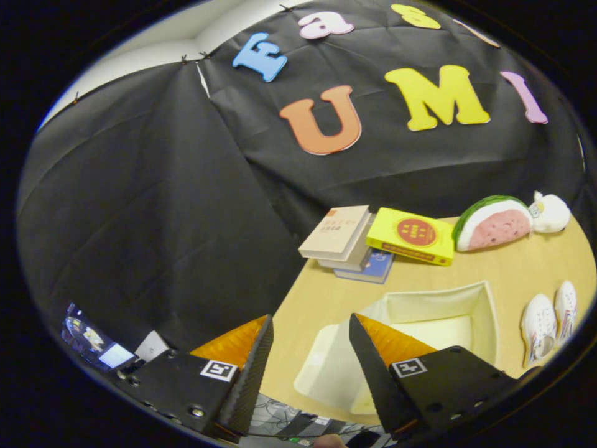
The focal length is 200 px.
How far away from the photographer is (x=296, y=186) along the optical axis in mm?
945

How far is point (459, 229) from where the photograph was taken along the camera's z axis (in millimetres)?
448

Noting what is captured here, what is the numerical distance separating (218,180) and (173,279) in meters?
0.515

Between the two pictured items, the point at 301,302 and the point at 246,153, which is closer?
the point at 301,302

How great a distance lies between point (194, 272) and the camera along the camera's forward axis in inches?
28.97

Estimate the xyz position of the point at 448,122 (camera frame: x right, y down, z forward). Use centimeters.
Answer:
(55.3, -45.0, 49.6)

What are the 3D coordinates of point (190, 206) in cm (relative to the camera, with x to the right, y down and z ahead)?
(-44.4, -8.4, 73.5)

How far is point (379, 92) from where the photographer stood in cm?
56.2

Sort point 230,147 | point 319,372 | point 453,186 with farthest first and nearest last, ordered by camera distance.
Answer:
point 230,147 > point 453,186 > point 319,372

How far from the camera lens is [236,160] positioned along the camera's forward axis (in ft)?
2.876

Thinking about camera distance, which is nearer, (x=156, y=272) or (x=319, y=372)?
(x=319, y=372)

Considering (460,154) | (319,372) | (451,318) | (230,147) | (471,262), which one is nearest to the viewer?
(451,318)

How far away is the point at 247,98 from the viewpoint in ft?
2.517

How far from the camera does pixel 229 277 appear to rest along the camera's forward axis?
0.845m

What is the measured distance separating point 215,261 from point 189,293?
0.676ft

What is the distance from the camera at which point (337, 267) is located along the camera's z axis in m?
0.604

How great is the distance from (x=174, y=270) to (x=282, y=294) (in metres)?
0.594

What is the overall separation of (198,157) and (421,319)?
984 mm

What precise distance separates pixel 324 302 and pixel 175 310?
24.57 inches

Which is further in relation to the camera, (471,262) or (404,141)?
(404,141)

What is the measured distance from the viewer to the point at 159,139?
0.596 m

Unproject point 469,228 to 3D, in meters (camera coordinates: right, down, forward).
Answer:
(0.476, 0.010, 0.410)

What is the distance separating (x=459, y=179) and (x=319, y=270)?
2.321ft
